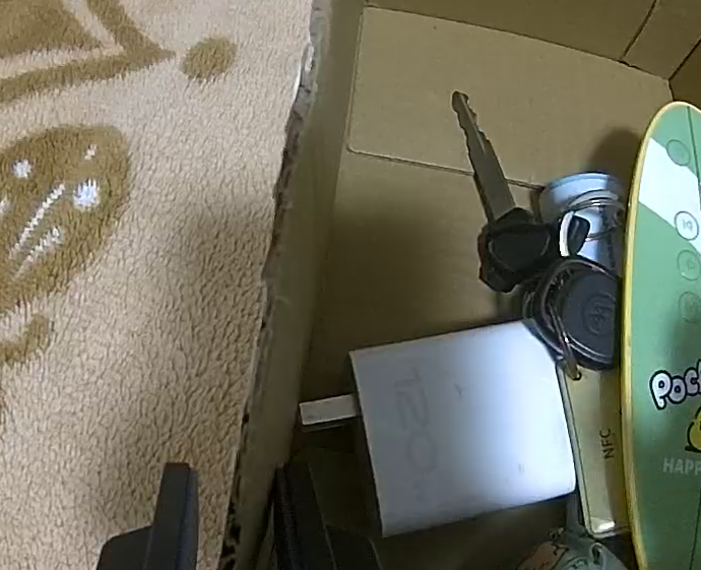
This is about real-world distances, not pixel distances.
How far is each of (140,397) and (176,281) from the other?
4.1 centimetres

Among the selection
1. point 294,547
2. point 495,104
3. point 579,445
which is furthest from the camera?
point 495,104

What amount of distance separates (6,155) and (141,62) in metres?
0.069

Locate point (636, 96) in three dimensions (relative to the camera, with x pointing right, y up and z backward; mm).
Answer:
(118, 76, -228)

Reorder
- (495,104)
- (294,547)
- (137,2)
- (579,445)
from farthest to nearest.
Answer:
(137,2) → (495,104) → (579,445) → (294,547)

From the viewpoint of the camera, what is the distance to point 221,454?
7.29 inches

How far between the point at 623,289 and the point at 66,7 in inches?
10.46

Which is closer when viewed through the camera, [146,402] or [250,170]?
[146,402]

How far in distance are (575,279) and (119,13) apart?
224 mm

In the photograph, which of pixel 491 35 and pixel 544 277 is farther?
pixel 491 35

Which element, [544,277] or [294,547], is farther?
[544,277]

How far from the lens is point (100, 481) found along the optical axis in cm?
18.1

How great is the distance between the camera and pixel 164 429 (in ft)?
0.616

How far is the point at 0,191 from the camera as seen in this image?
22.0 cm

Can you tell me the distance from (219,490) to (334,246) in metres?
0.084

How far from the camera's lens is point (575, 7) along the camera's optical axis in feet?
0.688

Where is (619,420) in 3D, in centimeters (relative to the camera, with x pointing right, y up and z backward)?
(7.4, -3.5, -15.7)

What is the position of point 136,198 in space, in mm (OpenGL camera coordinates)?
(-77, 32, -217)

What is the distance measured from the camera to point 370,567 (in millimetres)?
90

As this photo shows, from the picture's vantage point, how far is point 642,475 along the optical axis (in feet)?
0.457

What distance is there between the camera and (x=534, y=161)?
0.213 m

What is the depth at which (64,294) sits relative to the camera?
0.668 ft

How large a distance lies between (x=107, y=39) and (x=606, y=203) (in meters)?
0.213
